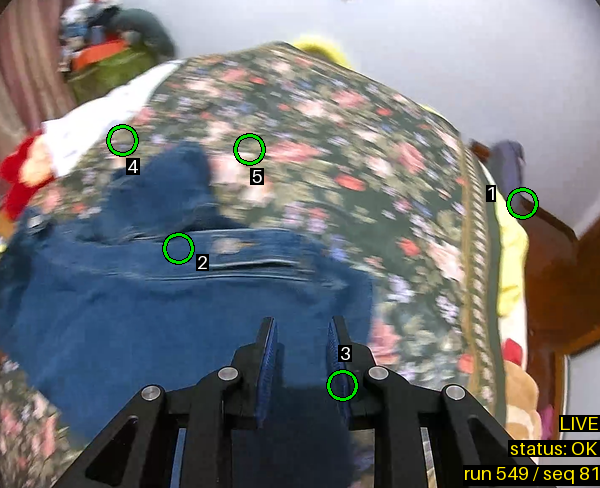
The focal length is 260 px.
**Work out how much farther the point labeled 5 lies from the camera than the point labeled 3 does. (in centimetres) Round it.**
approximately 22cm

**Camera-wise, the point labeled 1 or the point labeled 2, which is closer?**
the point labeled 2

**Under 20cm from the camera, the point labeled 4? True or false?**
false

